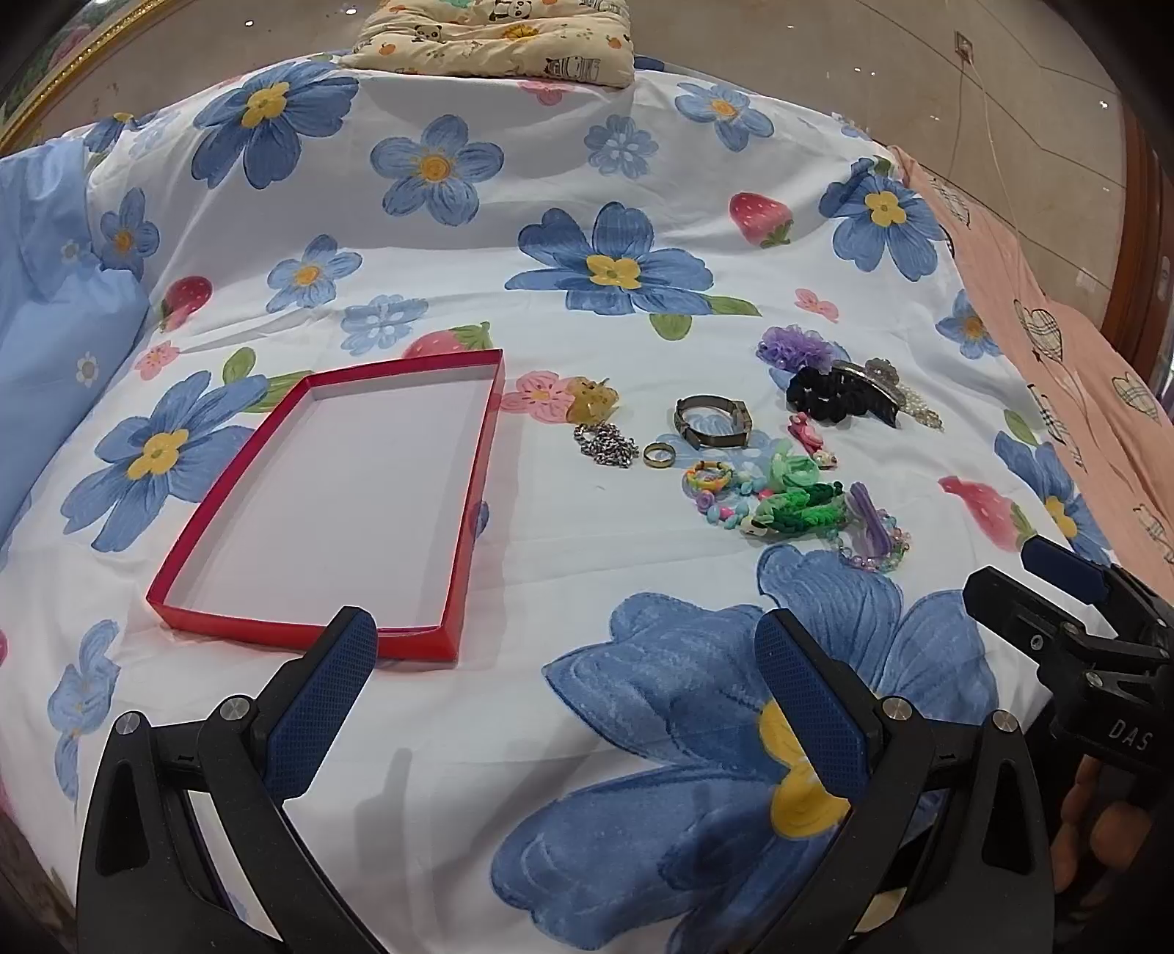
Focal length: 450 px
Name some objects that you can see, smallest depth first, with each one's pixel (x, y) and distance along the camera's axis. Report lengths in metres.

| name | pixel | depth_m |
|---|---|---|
| colorful beaded bracelet | [899, 540] | 0.241 |
| colorful beaded bracelet | [728, 506] | 0.278 |
| red box lid | [364, 486] | 0.303 |
| gold ring | [657, 455] | 0.321 |
| wristwatch | [740, 417] | 0.331 |
| pink hair clip | [800, 426] | 0.337 |
| black scrunchie | [836, 395] | 0.374 |
| purple scrunchie | [793, 348] | 0.421 |

